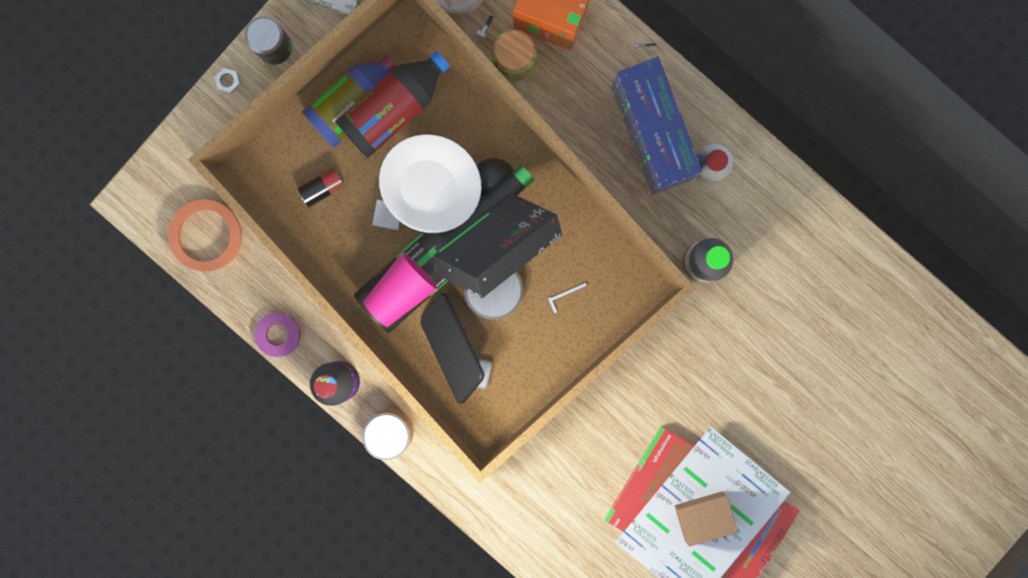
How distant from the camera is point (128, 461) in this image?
3.689 meters

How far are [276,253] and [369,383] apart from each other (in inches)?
10.88

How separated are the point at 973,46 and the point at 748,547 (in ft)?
3.884

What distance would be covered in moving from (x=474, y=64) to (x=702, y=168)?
1.178 feet

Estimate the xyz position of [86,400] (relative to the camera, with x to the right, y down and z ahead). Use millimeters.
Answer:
(-762, 198, 3690)

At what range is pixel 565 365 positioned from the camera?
3.010 metres

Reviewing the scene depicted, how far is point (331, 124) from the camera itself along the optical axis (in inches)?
116.01

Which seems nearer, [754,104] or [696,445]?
[696,445]

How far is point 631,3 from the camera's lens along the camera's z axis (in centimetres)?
370.0

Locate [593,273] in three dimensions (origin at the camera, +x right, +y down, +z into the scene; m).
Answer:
(0.116, -0.023, 3.012)

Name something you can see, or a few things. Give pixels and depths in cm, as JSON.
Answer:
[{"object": "nut", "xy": [219, 80], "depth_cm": 300.2}]

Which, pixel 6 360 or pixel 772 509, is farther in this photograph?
pixel 6 360

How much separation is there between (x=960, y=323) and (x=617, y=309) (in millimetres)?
500

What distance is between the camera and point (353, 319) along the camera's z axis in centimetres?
301.1

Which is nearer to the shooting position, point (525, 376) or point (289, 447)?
point (525, 376)

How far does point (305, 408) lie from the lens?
12.106ft

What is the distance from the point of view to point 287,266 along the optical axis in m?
2.845

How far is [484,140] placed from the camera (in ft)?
9.890
